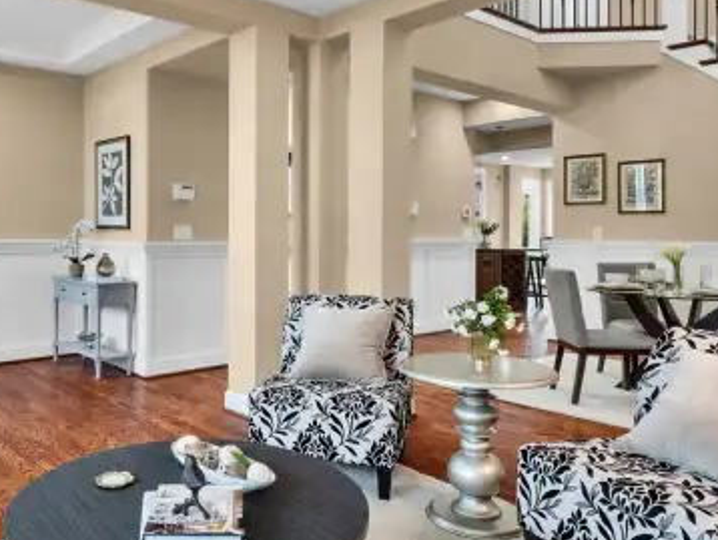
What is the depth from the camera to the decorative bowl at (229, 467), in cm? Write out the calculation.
Edges: (171, 451), (276, 477)
True span across the line of sight ≈ 31.3 cm
Span in the image = √((276 − 171)² + (477 − 451)²) = 108 px
Focal length ≈ 700 px
Distance from the camera = focal length × true span / span in the image = 700 × 31.3 / 108 = 202.9 cm
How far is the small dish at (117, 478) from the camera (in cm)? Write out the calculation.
Edges: (93, 480), (136, 480)
True span across the line of sight ≈ 12.6 cm
Span in the image = 136 − 93 = 43 px
Distance from the camera = focal length × true span / span in the image = 700 × 12.6 / 43 = 205.1 cm
